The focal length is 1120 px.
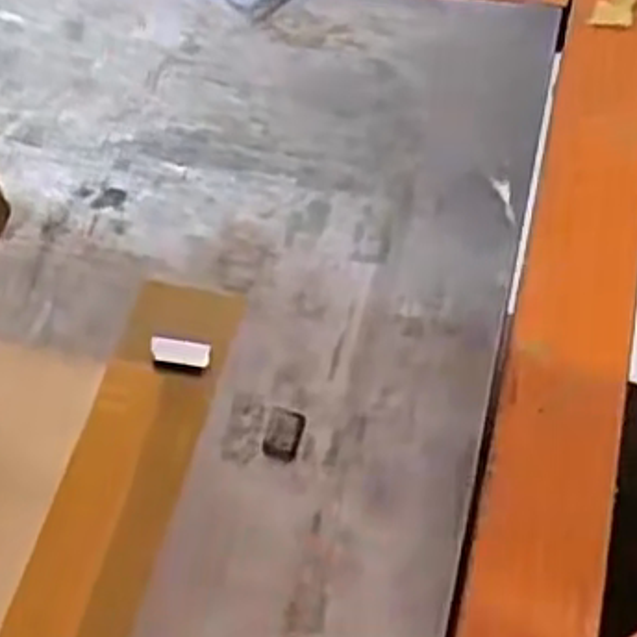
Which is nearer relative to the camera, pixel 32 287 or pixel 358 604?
pixel 358 604

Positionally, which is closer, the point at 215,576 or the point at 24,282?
the point at 215,576

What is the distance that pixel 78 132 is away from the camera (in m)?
0.549

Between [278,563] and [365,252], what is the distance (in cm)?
14.6

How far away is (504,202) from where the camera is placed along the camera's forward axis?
50.3 cm

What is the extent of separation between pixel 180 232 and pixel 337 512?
15.3 cm

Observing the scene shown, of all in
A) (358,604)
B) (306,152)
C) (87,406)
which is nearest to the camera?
(358,604)

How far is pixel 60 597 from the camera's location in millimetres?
419

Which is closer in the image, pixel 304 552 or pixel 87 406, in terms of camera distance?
pixel 304 552

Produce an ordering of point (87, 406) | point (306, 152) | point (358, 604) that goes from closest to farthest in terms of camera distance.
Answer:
1. point (358, 604)
2. point (87, 406)
3. point (306, 152)

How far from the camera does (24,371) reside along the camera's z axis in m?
0.483

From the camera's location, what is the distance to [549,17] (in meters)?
0.566

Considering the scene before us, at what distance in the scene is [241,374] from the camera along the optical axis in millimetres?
464

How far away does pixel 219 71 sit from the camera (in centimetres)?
56.8

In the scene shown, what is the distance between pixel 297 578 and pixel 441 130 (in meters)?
0.221

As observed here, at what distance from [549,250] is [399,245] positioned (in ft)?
0.214

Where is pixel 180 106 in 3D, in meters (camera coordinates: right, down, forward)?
(-0.069, -0.106, 0.553)

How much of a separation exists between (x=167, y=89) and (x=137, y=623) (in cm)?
27.0

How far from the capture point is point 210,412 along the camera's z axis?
0.455 meters

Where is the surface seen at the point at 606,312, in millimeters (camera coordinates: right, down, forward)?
(119, -3, 460)

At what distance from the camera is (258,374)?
1.523 feet

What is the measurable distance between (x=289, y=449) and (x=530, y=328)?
0.370 feet

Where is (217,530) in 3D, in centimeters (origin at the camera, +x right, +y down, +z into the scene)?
(-3.8, 8.1, 43.0)
